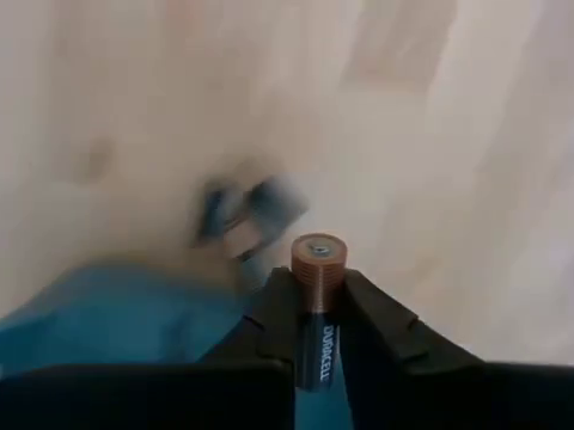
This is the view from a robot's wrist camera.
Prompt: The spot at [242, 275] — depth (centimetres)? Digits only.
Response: 23.3

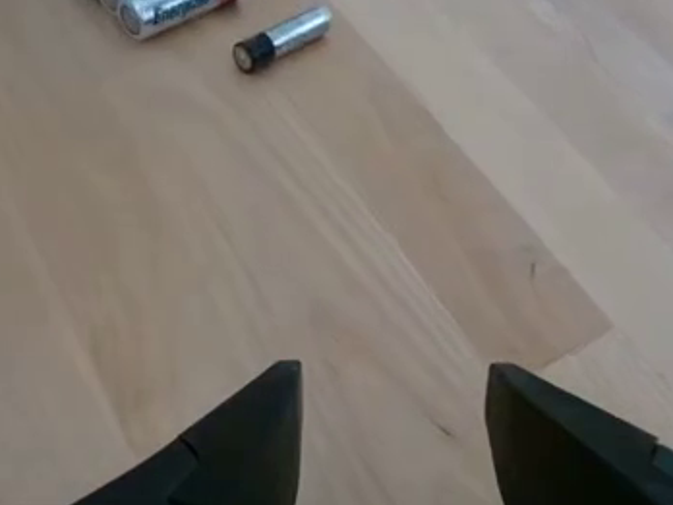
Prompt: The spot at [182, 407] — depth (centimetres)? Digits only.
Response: 15.0

